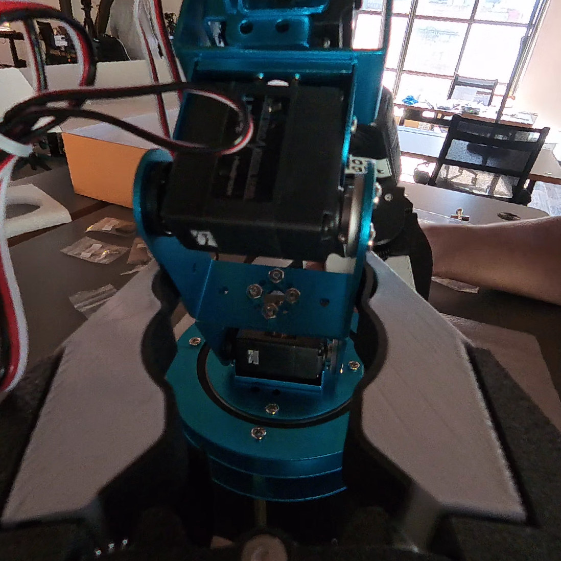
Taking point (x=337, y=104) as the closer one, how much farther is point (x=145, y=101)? 0.706m
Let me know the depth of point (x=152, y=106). 0.816m
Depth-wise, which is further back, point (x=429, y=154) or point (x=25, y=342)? point (x=429, y=154)
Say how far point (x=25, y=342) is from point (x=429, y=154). 2.533m
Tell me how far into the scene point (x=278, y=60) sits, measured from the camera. 0.108m
